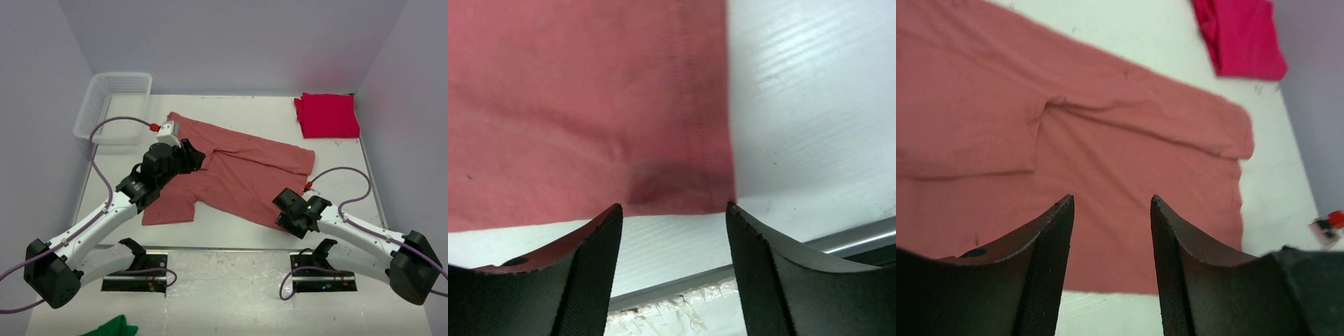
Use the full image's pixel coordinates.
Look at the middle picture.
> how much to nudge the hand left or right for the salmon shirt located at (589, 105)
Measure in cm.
4.2 cm to the left
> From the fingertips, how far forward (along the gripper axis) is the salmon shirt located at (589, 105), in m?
0.029 m
